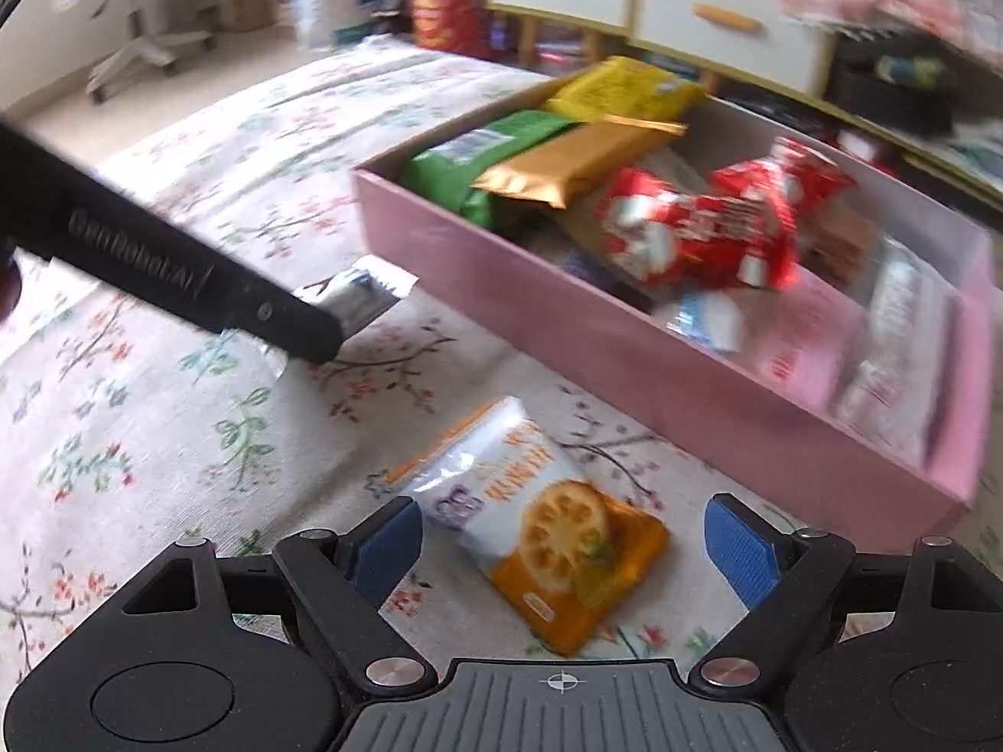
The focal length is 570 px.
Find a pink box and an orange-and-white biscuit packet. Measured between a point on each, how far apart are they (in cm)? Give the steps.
Pink box: at (701, 400), depth ≈ 16.7 cm
Orange-and-white biscuit packet: at (552, 542), depth ≈ 14.9 cm
Difference across the image ≈ 5.7 cm
Depth difference = 16.7 - 14.9 = 1.8 cm
Distance = sqrt(difference across the image^2 + depth difference^2) = sqrt(5.7^2 + 1.8^2) = 6.0 cm
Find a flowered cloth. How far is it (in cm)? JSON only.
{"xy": [110, 428], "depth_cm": 16.7}
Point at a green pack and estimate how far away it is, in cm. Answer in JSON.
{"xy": [441, 172], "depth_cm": 21.7}
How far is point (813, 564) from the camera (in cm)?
8.0
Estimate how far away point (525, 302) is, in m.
0.19
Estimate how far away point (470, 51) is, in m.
1.31
